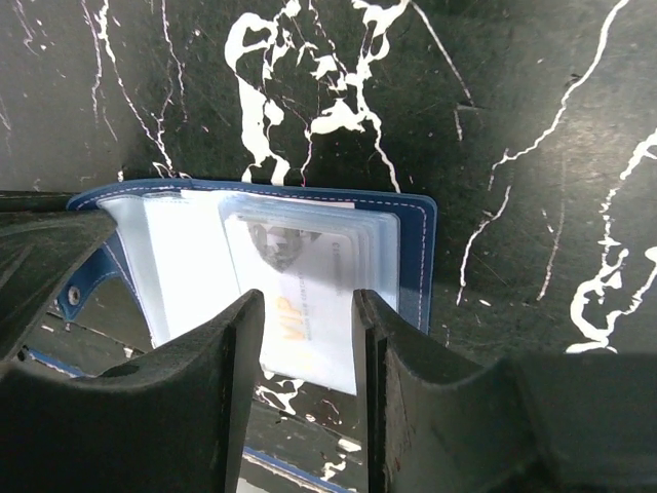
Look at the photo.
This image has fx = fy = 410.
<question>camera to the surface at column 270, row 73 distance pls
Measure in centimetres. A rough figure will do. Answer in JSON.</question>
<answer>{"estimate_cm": 13}</answer>
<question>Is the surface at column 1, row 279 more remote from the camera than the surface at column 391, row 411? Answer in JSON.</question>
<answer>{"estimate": true}</answer>
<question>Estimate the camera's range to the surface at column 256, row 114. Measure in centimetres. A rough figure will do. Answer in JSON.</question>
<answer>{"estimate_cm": 14}</answer>
